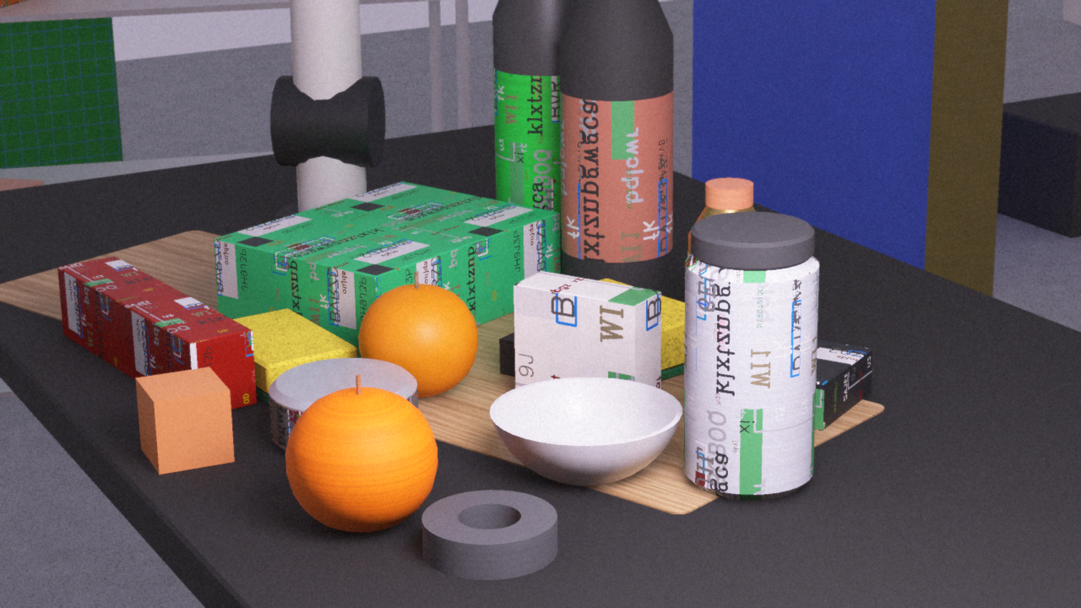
Determine the distance from the cube at x=185, y=420 to the box at x=383, y=255.
They're about 0.24 meters apart.

Report the depth value at the box at x=383, y=255.
The camera is 1.36 meters from the box at x=383, y=255.

Quick check: how far is the spot at x=203, y=592 from the spot at x=646, y=101?
My estimate is 0.48 meters.

